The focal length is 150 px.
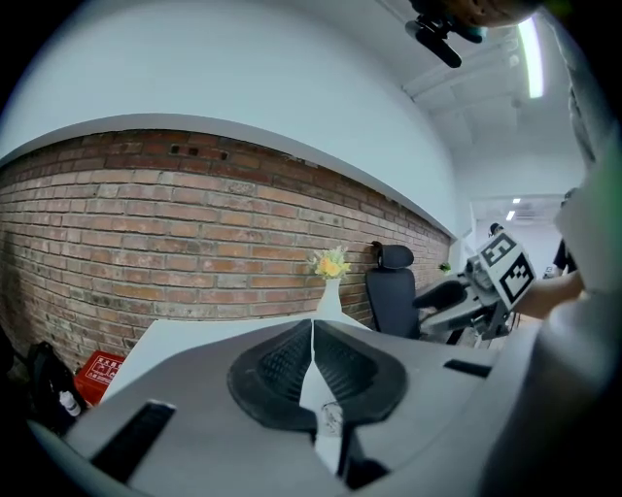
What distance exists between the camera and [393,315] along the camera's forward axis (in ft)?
2.224

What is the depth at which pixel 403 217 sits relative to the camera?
3.408ft

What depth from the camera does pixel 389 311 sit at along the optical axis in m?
0.674

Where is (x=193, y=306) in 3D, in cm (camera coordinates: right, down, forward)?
(-43.3, 21.4, 43.8)

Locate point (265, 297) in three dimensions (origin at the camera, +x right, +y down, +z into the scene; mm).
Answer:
(-185, 201, 571)

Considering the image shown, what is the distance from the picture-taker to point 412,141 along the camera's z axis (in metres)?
0.903

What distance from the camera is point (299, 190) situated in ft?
2.015

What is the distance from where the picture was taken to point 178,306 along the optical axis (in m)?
0.409

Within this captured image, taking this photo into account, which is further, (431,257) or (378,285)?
(431,257)

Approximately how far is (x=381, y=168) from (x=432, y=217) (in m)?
0.838

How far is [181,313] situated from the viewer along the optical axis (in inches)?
16.28

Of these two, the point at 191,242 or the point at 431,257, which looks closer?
the point at 191,242

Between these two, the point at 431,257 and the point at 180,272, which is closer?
the point at 180,272

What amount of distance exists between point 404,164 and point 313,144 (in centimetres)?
72.6

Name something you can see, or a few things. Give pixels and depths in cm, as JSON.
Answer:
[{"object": "black office chair", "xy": [392, 291], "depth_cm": 72.6}, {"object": "vase", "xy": [329, 291], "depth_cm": 55.4}]

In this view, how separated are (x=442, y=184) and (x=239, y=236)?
209.7 cm

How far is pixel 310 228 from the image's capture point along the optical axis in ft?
2.134

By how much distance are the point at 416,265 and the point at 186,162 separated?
68.37 inches
